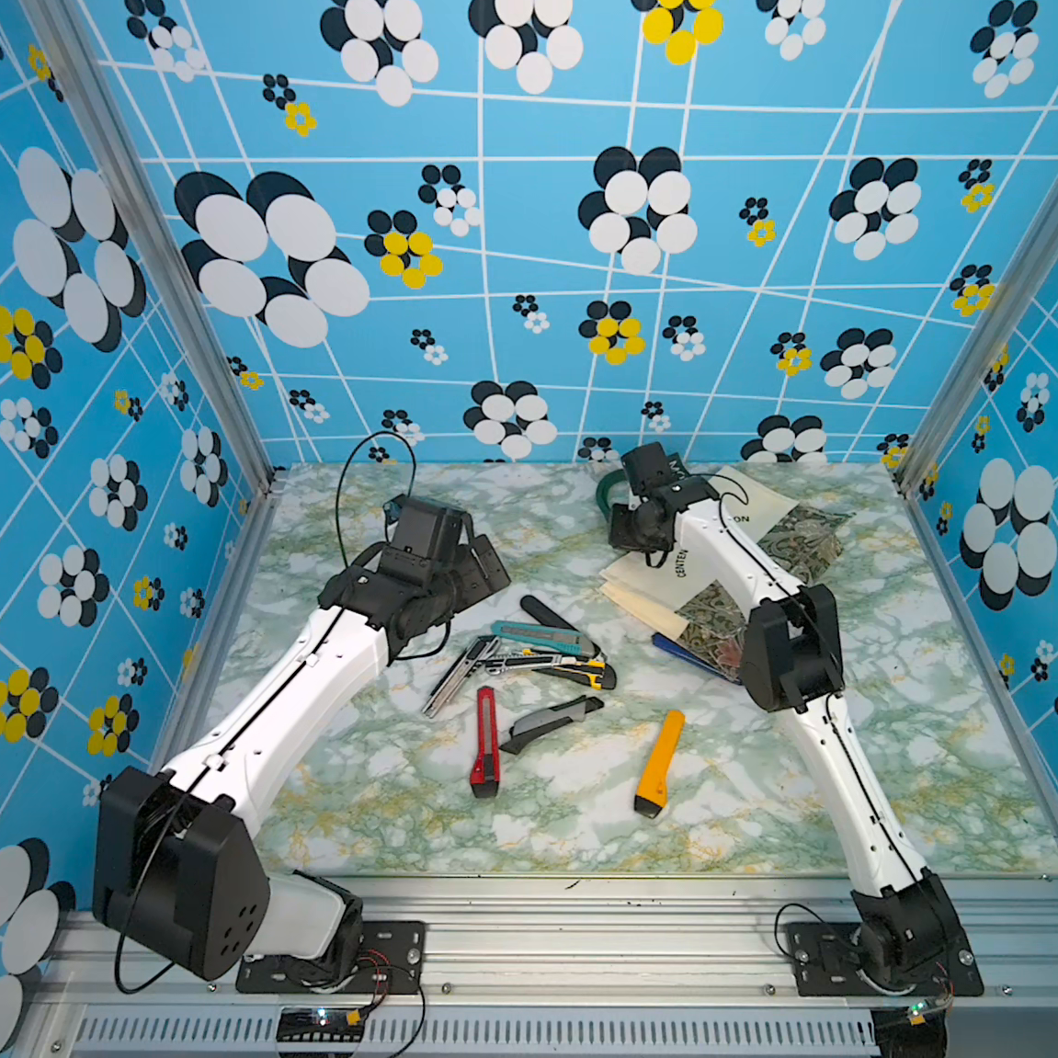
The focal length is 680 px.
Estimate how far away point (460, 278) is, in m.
0.981
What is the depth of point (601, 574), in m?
1.058
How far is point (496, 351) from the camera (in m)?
1.082
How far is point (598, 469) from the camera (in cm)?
125.0
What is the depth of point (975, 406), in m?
1.084
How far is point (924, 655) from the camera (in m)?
0.996
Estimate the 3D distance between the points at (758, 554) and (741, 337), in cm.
45.0
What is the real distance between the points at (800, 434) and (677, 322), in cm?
33.2
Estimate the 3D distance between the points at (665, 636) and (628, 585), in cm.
9.5
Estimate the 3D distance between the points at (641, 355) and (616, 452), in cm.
20.7
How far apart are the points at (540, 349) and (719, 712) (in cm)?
61.2
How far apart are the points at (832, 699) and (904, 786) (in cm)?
28.2
